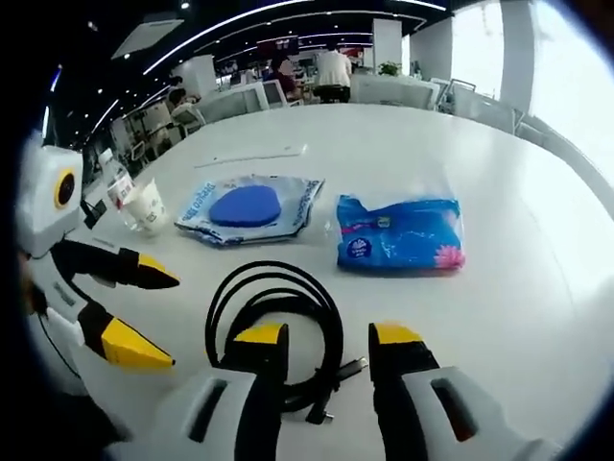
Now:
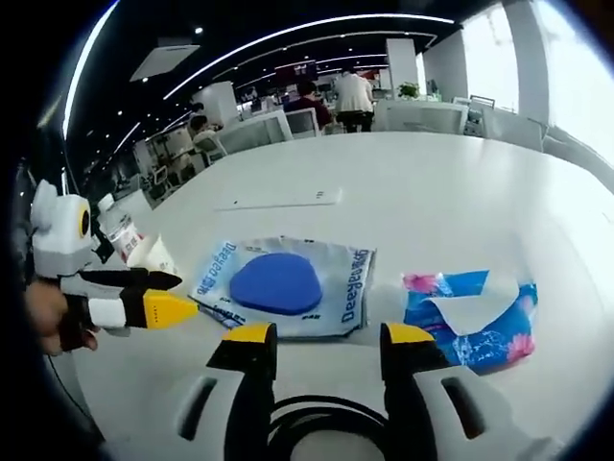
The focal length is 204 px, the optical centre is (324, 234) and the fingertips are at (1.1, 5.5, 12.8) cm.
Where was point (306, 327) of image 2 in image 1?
[266, 231]
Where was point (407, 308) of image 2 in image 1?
[338, 209]
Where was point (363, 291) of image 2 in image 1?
[310, 203]
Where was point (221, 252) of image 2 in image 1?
[203, 190]
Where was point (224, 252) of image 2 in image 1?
[206, 190]
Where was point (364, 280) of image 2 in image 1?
[312, 197]
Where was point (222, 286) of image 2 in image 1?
[202, 213]
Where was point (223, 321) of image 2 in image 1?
[201, 237]
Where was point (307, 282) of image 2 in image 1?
[270, 203]
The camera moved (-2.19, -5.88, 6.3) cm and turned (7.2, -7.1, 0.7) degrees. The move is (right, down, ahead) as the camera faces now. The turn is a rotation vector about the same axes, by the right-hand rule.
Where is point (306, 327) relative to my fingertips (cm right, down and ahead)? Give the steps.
In image 1: (266, 231)
Lens distortion: too large to triangulate
Depth by eye: about 17.5 cm
Right of the camera: about -1.7 cm
Down from the camera: about 8.6 cm
From the fingertips = (right, down, depth) - fingertips = (-1.7, 8.6, 17.5) - (1.1, 5.5, 12.8) = (-2.8, 3.1, 4.7) cm
Would the fingertips close on that exact spot? no
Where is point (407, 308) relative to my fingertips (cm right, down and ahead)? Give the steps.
In image 1: (338, 209)
Lens distortion: too large to triangulate
Depth by eye: about 13.4 cm
Right of the camera: about 6.1 cm
Down from the camera: about 5.5 cm
From the fingertips = (right, down, depth) - fingertips = (6.1, 5.5, 13.4) - (1.1, 5.5, 12.8) = (5.0, 0.0, 0.6) cm
Would the fingertips close on that exact spot? maybe
